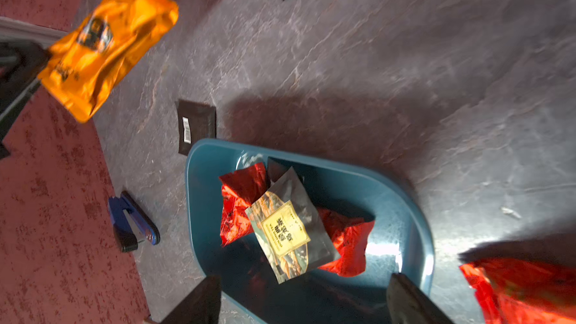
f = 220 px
From the fingertips, the distance to the tan packet at (285,233) comes to eleven centimetres.
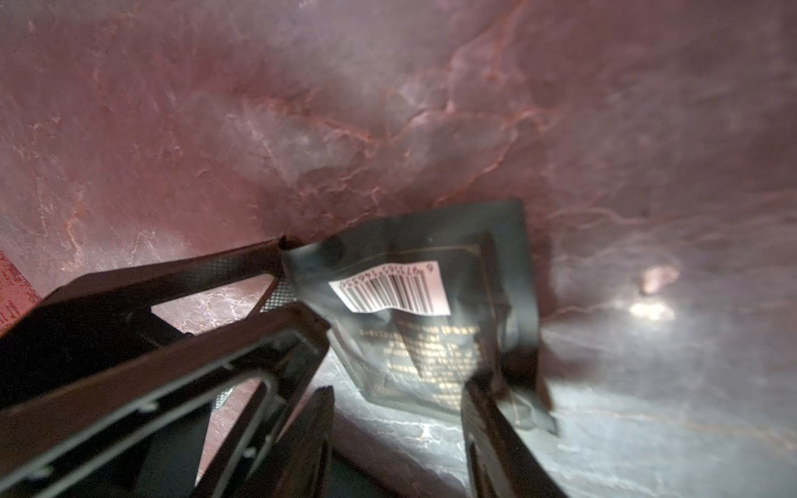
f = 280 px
From the fingertips, the distance to the white barcode label at (394,289) comes to four centimetres.
